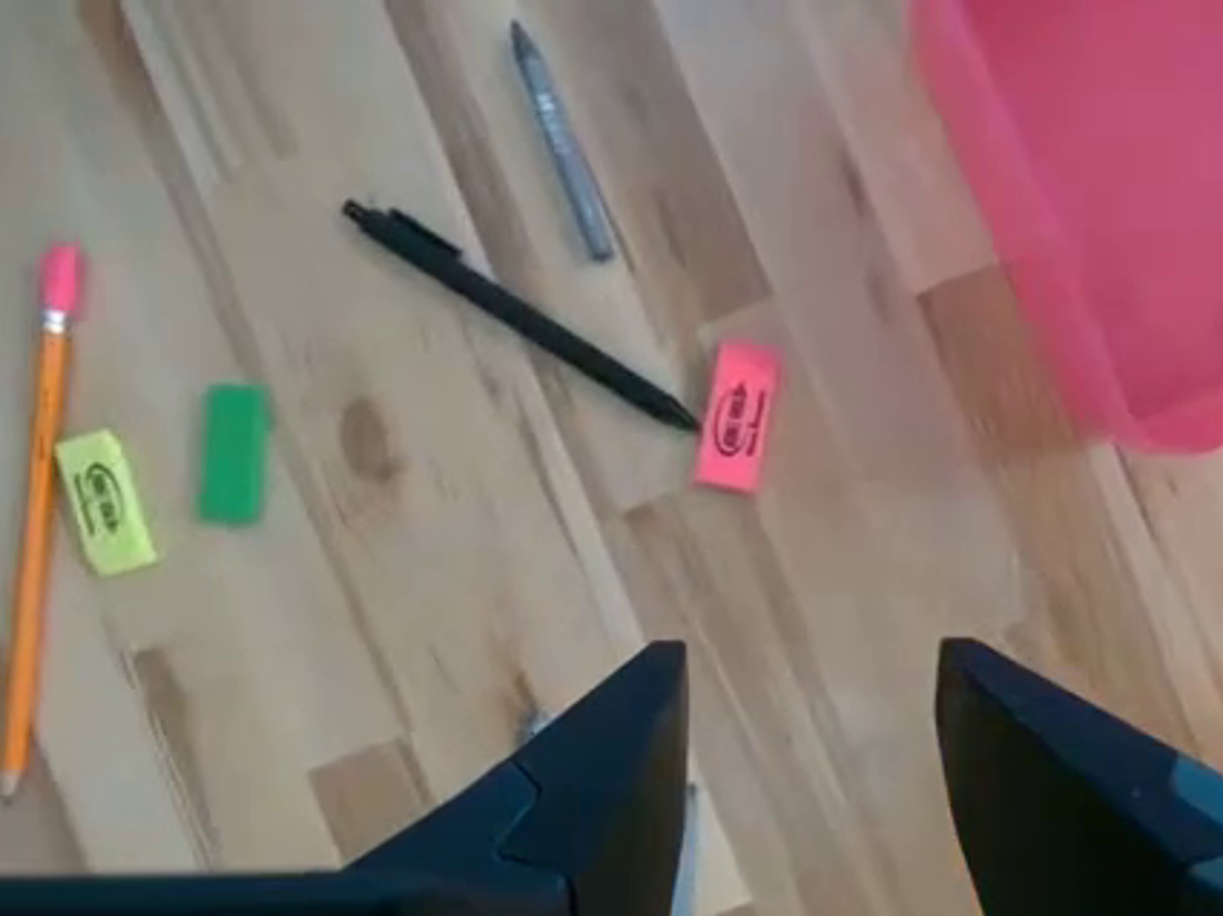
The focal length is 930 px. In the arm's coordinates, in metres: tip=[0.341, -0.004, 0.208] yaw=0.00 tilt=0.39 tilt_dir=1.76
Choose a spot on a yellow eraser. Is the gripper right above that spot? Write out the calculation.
Yellow eraser: at (101, 495)
Where the gripper would land: (814, 587)
Gap right in the picture ≈ -0.253 m
Gap up in the picture ≈ 0.031 m
Picture right, in the arm's axes = (cos(yaw), sin(yaw)) = (cos(0.00), sin(0.00)) = (1.000, 0.000)
Picture up, in the arm's axes = (-sin(yaw), cos(yaw)) = (0.000, 1.000)
Move = gap right * picture right + gap up * picture up = -0.253 * (1.000, 0.000) + 0.031 * (0.000, 1.000) = (-0.253, 0.031) m
New position = tip + move = (0.341, -0.004) + (-0.253, 0.031) = (0.088, 0.027) m
Length of the move = sqrt((-0.253)^2 + 0.031^2) = 0.255 m
Lined up (within 0.02 m)? 0.255 >= 0.02, so no
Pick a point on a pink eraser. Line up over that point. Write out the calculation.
Pink eraser: at (739, 412)
Where the gripper would land: (814, 587)
Gap right in the picture ≈ -0.026 m
Gap up in the picture ≈ 0.060 m
Picture right, in the arm's axes = (cos(yaw), sin(yaw)) = (cos(0.00), sin(0.00)) = (1.000, 0.000)
Picture up, in the arm's axes = (-sin(yaw), cos(yaw)) = (0.000, 1.000)
Move = gap right * picture right + gap up * picture up = -0.026 * (1.000, 0.000) + 0.060 * (0.000, 1.000) = (-0.026, 0.060) m
New position = tip + move = (0.341, -0.004) + (-0.026, 0.060) = (0.315, 0.056) m
Length of the move = sqrt((-0.026)^2 + 0.060^2) = 0.065 m
Lined up already (within 0.02 m)? 0.065 >= 0.02, so no
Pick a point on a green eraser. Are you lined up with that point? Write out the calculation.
Green eraser: at (236, 455)
Where the gripper would land: (814, 587)
Gap right in the picture ≈ -0.204 m
Gap up in the picture ≈ 0.045 m
Picture right, in the arm's axes = (cos(yaw), sin(yaw)) = (cos(0.00), sin(0.00)) = (1.000, 0.000)
Picture up, in the arm's axes = (-sin(yaw), cos(yaw)) = (0.000, 1.000)
Move = gap right * picture right + gap up * picture up = -0.204 * (1.000, 0.000) + 0.045 * (0.000, 1.000) = (-0.204, 0.045) m
New position = tip + move = (0.341, -0.004) + (-0.204, 0.045) = (0.137, 0.041) m
Length of the move = sqrt((-0.204)^2 + 0.045^2) = 0.209 m
Lined up (within 0.02 m)? 0.209 >= 0.02, so no
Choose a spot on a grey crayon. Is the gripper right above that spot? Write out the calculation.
Grey crayon: at (564, 142)
Where the gripper would land: (814, 587)
Gap right in the picture ≈ -0.087 m
Gap up in the picture ≈ 0.153 m
Picture right, in the arm's axes = (cos(yaw), sin(yaw)) = (cos(0.00), sin(0.00)) = (1.000, 0.000)
Picture up, in the arm's axes = (-sin(yaw), cos(yaw)) = (0.000, 1.000)
Move = gap right * picture right + gap up * picture up = -0.087 * (1.000, 0.000) + 0.153 * (0.000, 1.000) = (-0.087, 0.153) m
New position = tip + move = (0.341, -0.004) + (-0.087, 0.153) = (0.254, 0.149) m
Length of the move = sqrt((-0.087)^2 + 0.153^2) = 0.176 m
Lined up (within 0.02 m)? 0.176 >= 0.02, so no
